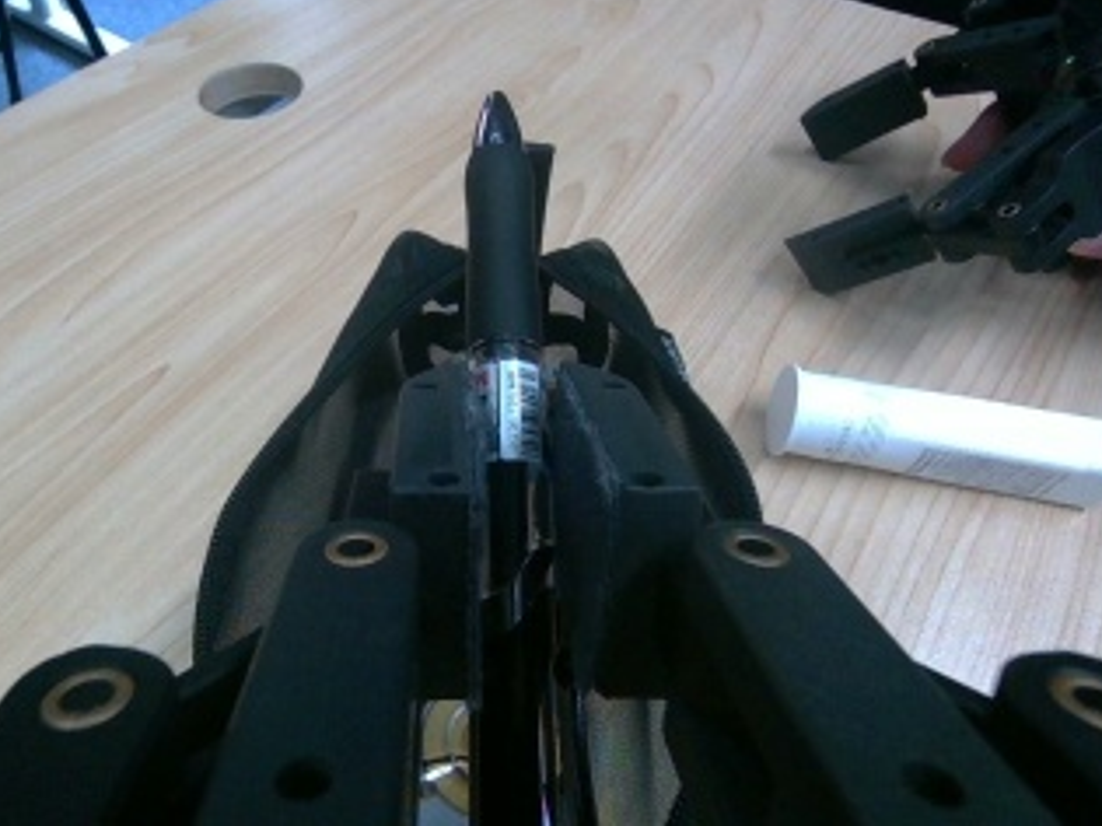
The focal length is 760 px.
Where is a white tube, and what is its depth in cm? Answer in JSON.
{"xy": [998, 449], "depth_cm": 20.4}
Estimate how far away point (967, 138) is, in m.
0.276
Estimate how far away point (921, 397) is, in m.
0.210
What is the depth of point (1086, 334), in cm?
25.3
